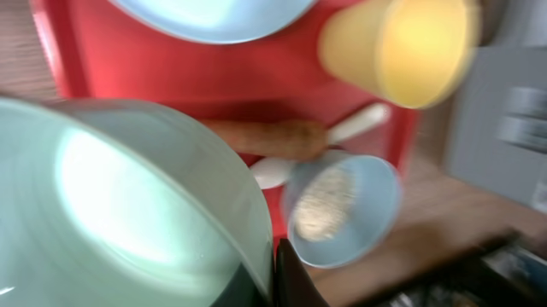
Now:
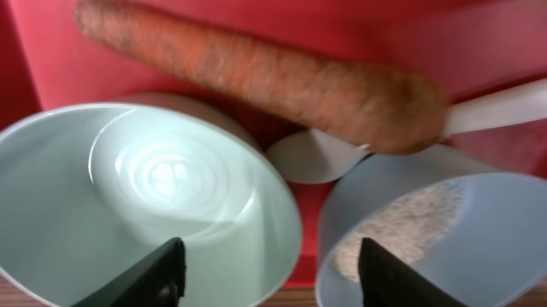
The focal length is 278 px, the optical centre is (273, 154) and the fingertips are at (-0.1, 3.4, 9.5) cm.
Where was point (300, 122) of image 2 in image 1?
[263, 155]
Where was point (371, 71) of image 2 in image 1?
[287, 126]
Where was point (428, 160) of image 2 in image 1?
[327, 160]
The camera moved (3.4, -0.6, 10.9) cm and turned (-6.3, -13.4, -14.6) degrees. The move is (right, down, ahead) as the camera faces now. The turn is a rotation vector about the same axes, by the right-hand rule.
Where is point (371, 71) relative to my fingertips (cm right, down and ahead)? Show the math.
In image 1: (287, 126)
Lens distortion: small
Without the rotation = (287, 126) rotated by (6.3, 13.4, 14.6) degrees = (366, 106)
Parallax in y = 106 - 71 = 35 px
Pixels from centre = 106 - 154 = -48 px
Depth = (focal length * move down - pixels from centre * move ahead) / parallax = (278 * (-0.6) - (-48) * 10.9) / 35 = (-166.8 - (-523.2)) / 35 = 356.4 / 35 = 10.2 cm
Right of the camera = (x - centre x) * depth / focal length = (371 - 273) * 10.2 / 278 = 3.6 cm
Down from the camera = (y - centre y) * depth / focal length = (71 - 154) * 10.2 / 278 = -3.0 cm
From the fingertips = (right, down, depth) - fingertips = (3.6, -3.0, 10.2) - (-0.1, 3.4, 9.5) = (3.7, -6.4, 0.7) cm
Would closing now pinch that exact spot? no
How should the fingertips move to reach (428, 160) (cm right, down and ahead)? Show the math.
In image 1: (327, 160)
Lens distortion: small, but the point shifts too little to triangulate reliably
Estimated depth: about 11.6 cm
Right of the camera = (x - centre x) * depth / focal length = (428 - 273) * 11.6 / 278 = 6.5 cm
Down from the camera = (y - centre y) * depth / focal length = (160 - 154) * 11.6 / 278 = 0.3 cm
From the fingertips = (right, down, depth) - fingertips = (6.5, 0.3, 11.6) - (-0.1, 3.4, 9.5) = (6.6, -3.1, 2.1) cm
Would closing now pinch that exact spot? no
